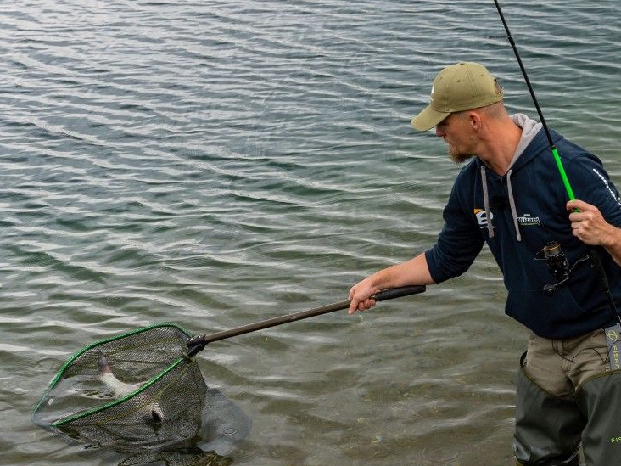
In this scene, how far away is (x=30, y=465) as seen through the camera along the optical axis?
7.07 metres

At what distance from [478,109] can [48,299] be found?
4.72 metres

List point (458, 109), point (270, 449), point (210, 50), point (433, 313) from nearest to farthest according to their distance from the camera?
point (458, 109), point (270, 449), point (433, 313), point (210, 50)

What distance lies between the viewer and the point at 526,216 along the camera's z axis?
5577mm

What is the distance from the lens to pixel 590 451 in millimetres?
5628

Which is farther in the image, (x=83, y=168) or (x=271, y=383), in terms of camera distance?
(x=83, y=168)

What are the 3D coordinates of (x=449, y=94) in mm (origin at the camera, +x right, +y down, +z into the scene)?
(595, -595, 5424)

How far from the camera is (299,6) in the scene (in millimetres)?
16449

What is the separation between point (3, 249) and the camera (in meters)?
10.2

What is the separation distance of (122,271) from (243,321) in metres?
1.43

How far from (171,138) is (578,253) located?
7.36 meters

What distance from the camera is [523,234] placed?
221 inches

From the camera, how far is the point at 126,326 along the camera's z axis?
8.64 meters

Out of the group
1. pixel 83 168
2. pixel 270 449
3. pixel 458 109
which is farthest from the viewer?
pixel 83 168

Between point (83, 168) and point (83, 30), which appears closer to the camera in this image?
point (83, 168)

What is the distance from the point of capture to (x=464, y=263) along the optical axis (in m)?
6.11

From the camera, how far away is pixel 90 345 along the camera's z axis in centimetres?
738

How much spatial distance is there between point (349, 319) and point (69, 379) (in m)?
1.93

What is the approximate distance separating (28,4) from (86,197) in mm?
7565

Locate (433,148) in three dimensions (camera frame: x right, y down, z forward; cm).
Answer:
(112, -76, 1145)

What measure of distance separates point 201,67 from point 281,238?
204 inches

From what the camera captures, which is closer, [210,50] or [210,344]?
[210,344]

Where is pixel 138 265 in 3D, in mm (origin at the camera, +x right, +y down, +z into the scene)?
(-1333, 250, 9582)
